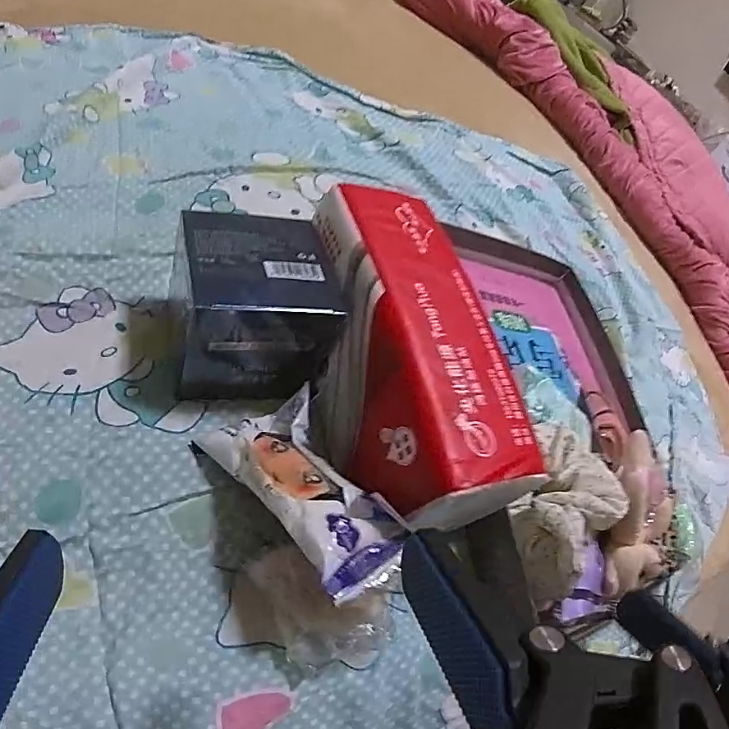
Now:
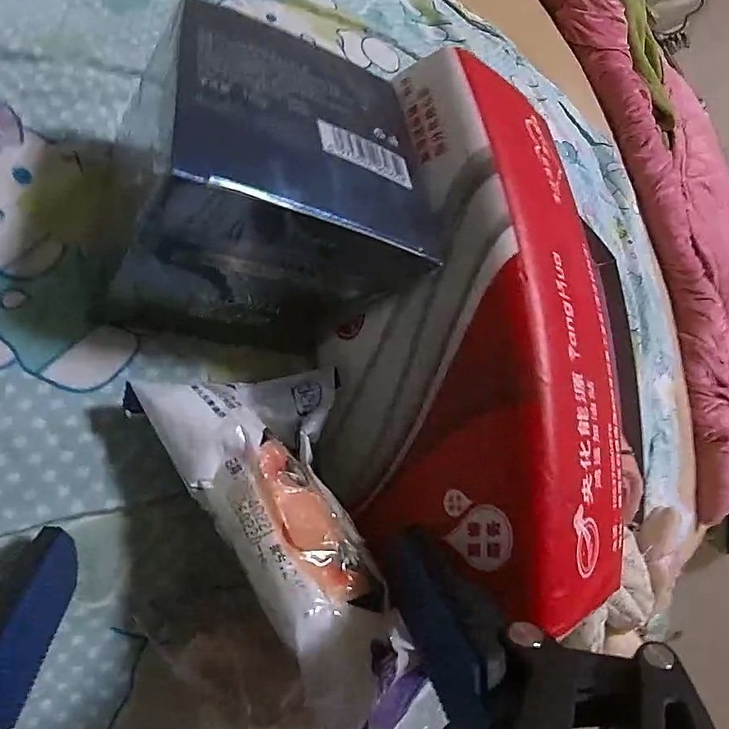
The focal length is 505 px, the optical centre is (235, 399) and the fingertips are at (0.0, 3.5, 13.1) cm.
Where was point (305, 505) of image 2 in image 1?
[286, 460]
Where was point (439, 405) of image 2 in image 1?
[368, 387]
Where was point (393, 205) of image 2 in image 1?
[313, 292]
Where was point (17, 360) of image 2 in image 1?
[140, 420]
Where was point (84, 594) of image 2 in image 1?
[193, 545]
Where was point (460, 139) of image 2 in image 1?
[346, 242]
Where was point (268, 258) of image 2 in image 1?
[259, 339]
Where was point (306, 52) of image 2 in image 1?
[255, 222]
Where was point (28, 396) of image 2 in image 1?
[149, 436]
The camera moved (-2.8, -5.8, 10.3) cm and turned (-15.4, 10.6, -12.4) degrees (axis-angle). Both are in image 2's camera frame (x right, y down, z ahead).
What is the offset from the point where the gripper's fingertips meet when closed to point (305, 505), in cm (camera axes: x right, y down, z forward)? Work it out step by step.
In image 1: (286, 460)
Lens distortion: small
Corrected for the turn = (286, 460) rotated by (15.4, -10.6, 12.4) degrees = (193, 323)
Shift in y = 323 − 505 = -182 px
Pixels from centre = 323 − 399 = -76 px
Depth = (focal length × move down − pixels from centre × move ahead) / shift = (505 × (-5.8) − (-76) × 10.3) / (-182) = (-2929 − (-782.8)) / (-182) = -2146.2 / (-182) = 11.8 cm
Right of the camera = (x − centre x) × depth / focal length = (305 − 235) × 11.8 / 505 = 1.6 cm
Down from the camera = (y − centre y) × depth / focal length = (505 − 399) × 11.8 / 505 = 2.5 cm
Offset = (right, down, depth) − fingertips = (1.6, 2.5, 11.8) − (0.0, 3.5, 13.1) = (1.6, -1.0, -1.3) cm
Between the fingers? maybe
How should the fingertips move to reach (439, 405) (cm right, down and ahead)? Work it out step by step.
In image 1: (368, 387)
Lens distortion: small
Corrected for the turn = (368, 387) rotated by (15.4, -10.6, 12.4) degrees = (289, 270)
Shift in x = 289 − 439 = -150 px
Pixels from centre = 289 − 235 = 54 px
Depth = (focal length × move right − pixels from centre × move ahead) / shift = (505 × (-2.8) − 54 × 10.3) / (-150) = (-1414 − 556.2) / (-150) = -1970.2 / (-150) = 13.1 cm
Right of the camera ≈ 5.6 cm
Down from the camera ≈ 0.1 cm
Offset = (right, down, depth) − fingertips = (5.6, 0.1, 13.1) − (0.0, 3.5, 13.1) = (5.6, -3.4, 0.0) cm
Between the fingers? no
